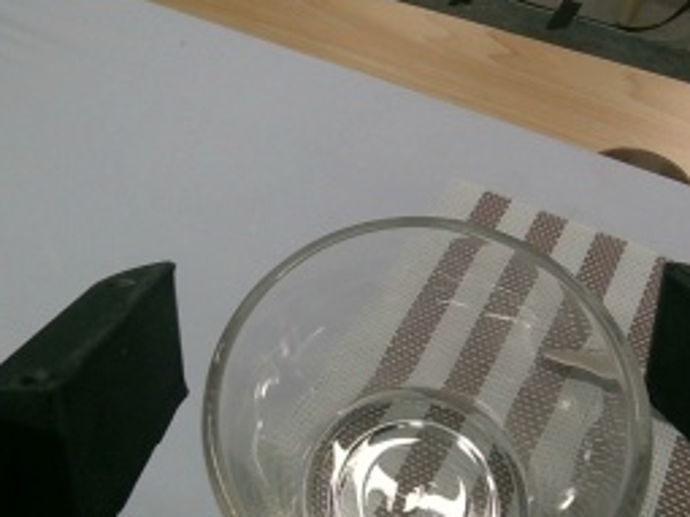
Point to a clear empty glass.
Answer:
(431, 475)

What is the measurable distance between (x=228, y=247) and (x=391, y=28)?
186 millimetres

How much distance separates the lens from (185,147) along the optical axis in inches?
10.33

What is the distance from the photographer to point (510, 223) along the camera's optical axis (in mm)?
222

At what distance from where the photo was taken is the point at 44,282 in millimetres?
224

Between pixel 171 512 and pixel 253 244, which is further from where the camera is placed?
pixel 253 244

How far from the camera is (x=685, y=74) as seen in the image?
4.140 ft

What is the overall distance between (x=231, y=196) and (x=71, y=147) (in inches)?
3.33

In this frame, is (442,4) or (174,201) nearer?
(174,201)

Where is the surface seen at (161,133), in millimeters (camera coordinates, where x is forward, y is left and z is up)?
(269, 83, 56)

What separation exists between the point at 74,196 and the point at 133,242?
4.1cm

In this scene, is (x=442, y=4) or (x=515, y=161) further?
(x=442, y=4)

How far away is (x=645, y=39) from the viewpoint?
1343 mm

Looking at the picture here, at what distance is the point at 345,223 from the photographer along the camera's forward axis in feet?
0.752

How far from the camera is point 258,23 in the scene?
355 millimetres

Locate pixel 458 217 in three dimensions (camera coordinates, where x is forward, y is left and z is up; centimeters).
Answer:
(22.7, -4.4, 1.6)

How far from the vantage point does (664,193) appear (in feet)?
0.738

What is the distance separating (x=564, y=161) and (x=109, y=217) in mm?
187
